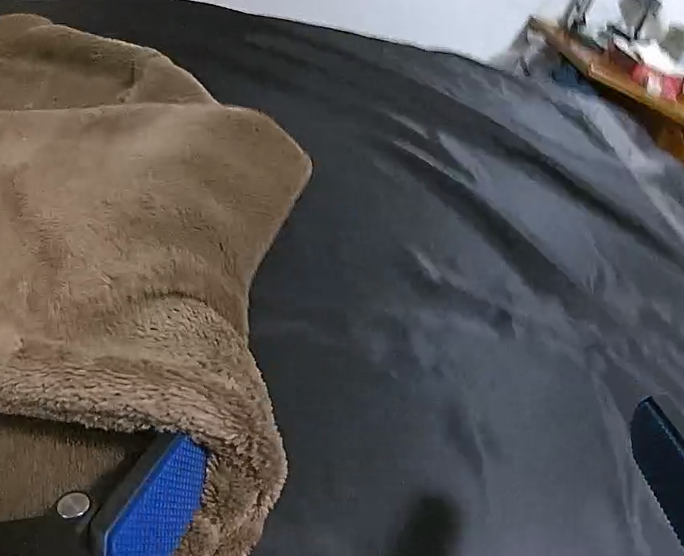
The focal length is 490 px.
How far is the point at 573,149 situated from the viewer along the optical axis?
0.36m

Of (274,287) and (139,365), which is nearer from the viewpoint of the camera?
(139,365)

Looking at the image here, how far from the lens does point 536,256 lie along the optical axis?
0.25m

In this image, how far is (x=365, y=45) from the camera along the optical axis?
39.9 centimetres

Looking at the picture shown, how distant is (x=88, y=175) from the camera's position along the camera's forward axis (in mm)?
172

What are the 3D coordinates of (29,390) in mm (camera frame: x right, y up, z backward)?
(-80, -28, -104)

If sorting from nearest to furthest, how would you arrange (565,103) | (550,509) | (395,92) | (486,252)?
(550,509)
(486,252)
(395,92)
(565,103)

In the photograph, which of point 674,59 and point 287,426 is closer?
point 287,426

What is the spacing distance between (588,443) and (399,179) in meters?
0.17

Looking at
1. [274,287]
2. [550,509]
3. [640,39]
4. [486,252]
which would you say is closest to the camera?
[550,509]

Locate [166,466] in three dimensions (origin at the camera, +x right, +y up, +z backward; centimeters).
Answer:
(-3.7, -3.8, -9.1)

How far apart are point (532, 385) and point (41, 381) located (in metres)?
0.18

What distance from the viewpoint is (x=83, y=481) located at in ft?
0.35

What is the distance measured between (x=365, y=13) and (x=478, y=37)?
1.257ft

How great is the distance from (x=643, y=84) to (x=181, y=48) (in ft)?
4.41

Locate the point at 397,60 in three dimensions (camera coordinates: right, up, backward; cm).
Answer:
(4.3, 18.8, -39.6)

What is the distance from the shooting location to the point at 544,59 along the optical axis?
1.31 m

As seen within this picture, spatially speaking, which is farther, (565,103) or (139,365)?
(565,103)

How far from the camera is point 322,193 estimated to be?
252 millimetres

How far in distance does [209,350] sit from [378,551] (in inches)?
3.35

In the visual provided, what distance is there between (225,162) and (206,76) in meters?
0.15

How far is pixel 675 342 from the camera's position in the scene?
0.23 meters

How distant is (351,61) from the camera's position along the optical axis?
1.213 feet
